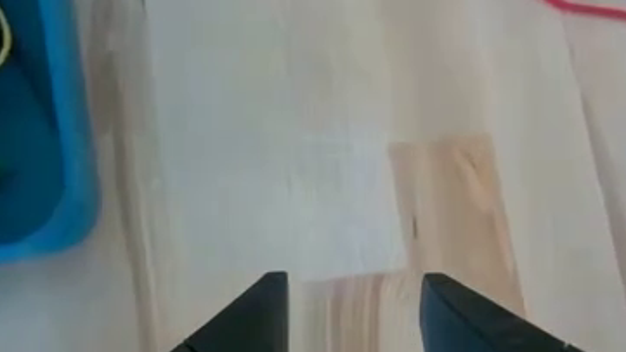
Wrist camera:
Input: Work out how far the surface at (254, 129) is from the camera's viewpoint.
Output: Approximately 21.7 cm.
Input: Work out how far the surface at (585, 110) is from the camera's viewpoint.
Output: Roughly 23.9 cm.
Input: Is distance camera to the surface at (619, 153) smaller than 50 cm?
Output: Yep
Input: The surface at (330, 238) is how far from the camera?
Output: Depth: 21.2 cm.
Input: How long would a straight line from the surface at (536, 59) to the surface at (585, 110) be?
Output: That's roughly 2.9 cm.
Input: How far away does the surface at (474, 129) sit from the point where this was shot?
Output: Somewhere near 23.0 cm.
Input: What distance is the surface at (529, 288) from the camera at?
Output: Roughly 21.8 cm from the viewpoint.
